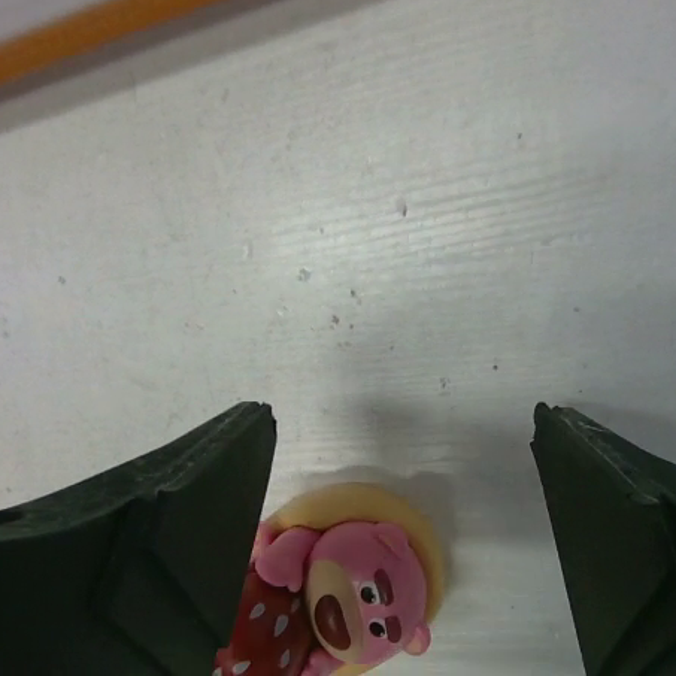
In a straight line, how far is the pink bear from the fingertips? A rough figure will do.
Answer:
approx. 5 cm
